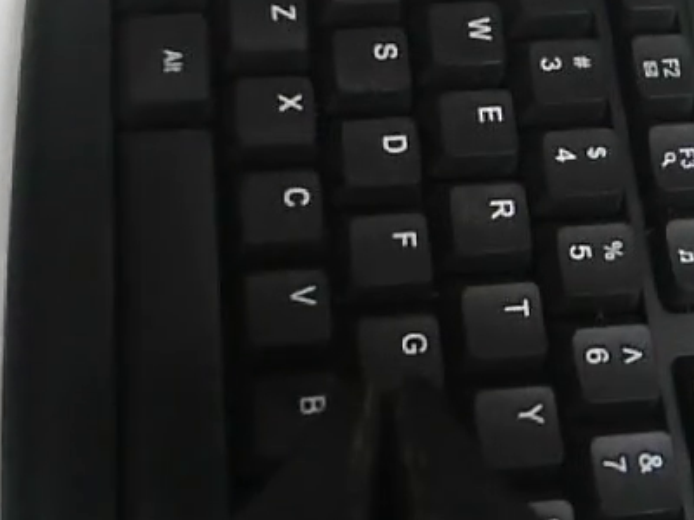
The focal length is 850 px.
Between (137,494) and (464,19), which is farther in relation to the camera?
(464,19)

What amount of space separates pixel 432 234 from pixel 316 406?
0.038m

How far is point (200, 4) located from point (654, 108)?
91 mm

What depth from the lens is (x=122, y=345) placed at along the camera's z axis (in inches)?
5.99

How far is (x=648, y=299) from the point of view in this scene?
0.158 meters

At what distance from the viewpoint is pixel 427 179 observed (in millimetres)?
162

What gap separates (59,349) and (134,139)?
0.040 m

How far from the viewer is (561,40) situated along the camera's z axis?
167 millimetres

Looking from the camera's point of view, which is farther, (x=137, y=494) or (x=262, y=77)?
(x=262, y=77)

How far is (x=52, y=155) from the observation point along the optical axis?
16.2 cm

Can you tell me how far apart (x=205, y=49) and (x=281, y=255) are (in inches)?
1.69

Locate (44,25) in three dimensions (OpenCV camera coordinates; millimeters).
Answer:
(-59, -46, 169)

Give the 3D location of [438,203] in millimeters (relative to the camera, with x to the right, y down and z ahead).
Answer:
(17, -11, 159)

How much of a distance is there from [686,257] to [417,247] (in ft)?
0.163

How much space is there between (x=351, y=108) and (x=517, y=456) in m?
0.071

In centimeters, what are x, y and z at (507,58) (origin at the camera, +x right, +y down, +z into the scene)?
(3.2, -4.0, 16.8)

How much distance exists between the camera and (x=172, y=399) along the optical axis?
5.82 inches

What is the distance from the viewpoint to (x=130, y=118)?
16.2 centimetres

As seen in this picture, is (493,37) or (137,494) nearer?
(137,494)

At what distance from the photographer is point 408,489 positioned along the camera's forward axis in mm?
86

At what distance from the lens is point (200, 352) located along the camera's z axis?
0.491 ft
